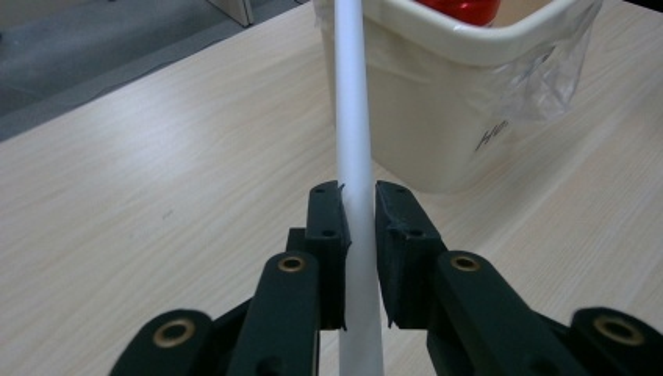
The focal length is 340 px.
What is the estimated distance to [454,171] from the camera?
264mm

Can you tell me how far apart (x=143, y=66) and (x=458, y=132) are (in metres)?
1.703

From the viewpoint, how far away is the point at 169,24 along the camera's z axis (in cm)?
176.1

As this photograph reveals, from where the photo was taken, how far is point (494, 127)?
254 mm

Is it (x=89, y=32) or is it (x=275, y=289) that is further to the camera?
(x=89, y=32)

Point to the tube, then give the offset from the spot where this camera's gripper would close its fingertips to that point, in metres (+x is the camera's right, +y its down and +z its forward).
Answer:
(355, 149), offset (-0.003, -0.018, -0.007)

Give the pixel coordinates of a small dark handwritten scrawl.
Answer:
(491, 140)

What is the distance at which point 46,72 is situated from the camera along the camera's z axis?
1.557 meters

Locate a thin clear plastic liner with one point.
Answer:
(552, 86)

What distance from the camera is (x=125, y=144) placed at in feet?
1.120

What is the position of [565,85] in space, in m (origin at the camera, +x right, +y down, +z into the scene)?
(0.160, -0.069, 0.229)

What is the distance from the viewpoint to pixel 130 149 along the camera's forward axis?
33.7 cm

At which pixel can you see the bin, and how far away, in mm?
(438, 132), 229 mm

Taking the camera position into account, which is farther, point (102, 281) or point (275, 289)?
point (102, 281)

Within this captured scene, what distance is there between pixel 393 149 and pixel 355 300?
20.5 centimetres

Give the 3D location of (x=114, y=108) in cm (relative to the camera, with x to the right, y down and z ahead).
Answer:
(-24.1, -8.8, 37.7)

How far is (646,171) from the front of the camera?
292 mm

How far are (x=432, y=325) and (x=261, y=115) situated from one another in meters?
0.316

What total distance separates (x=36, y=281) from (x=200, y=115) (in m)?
0.202

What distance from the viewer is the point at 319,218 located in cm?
8.3

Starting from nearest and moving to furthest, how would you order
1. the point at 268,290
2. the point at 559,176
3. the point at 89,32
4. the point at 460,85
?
the point at 268,290 → the point at 460,85 → the point at 559,176 → the point at 89,32

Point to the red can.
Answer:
(460, 8)
